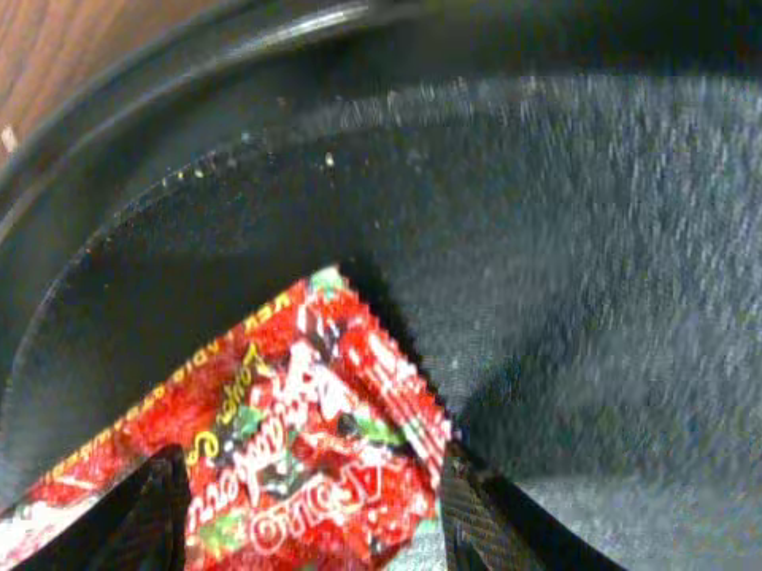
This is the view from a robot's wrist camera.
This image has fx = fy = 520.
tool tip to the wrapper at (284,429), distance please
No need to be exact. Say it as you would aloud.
One centimetre
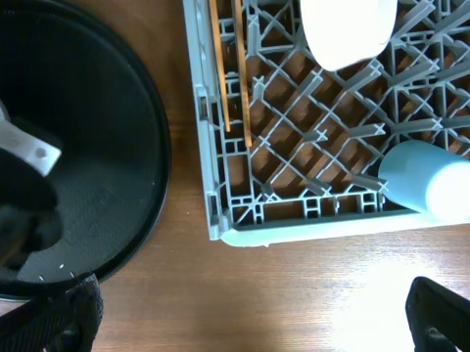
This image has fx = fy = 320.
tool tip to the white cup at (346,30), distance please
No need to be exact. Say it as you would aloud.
Twenty-six centimetres
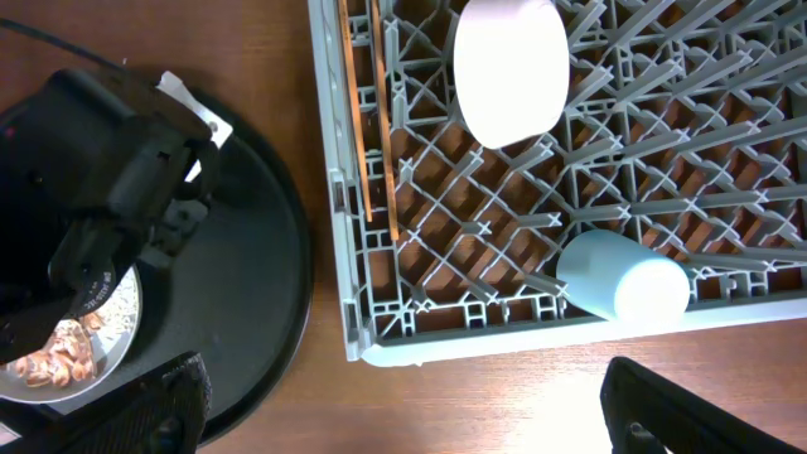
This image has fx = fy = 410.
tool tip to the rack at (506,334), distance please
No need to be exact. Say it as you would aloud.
Thirty-one centimetres
